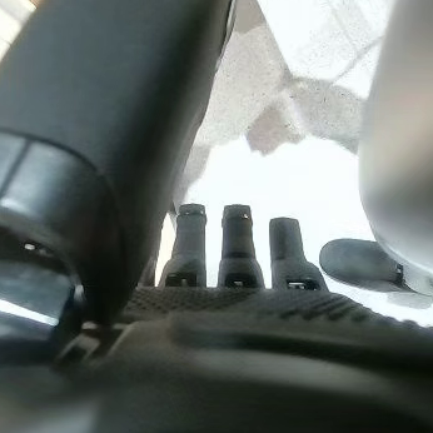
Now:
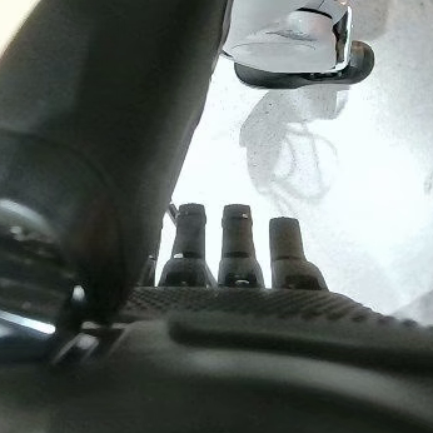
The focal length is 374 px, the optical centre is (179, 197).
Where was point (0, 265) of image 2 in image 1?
on the gripper
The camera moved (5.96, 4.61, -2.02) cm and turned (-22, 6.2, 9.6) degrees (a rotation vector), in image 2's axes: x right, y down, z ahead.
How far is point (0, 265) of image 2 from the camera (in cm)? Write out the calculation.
In image 1: it moves with the camera, so can't triangulate
Estimated depth ≈ 5.6 cm
